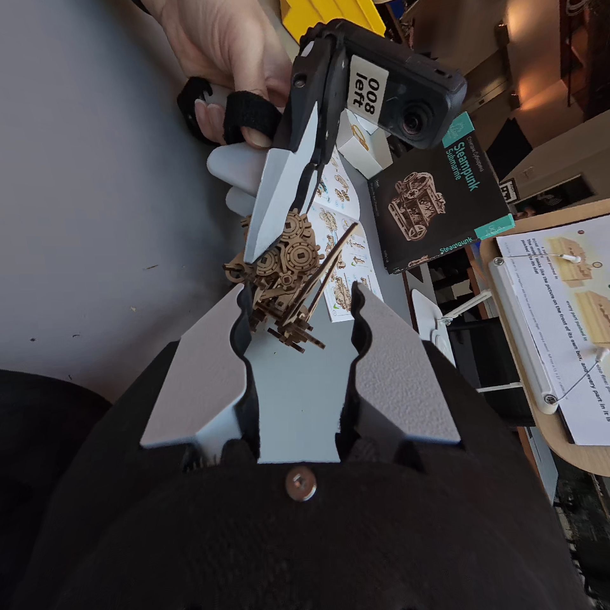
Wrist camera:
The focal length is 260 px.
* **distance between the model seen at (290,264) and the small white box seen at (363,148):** 14.7in.
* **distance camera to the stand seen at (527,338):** 12.9in.
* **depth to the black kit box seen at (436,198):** 15.1in.
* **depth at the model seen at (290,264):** 6.2in.
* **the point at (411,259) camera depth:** 15.5in.
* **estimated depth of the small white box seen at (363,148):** 16.8in.
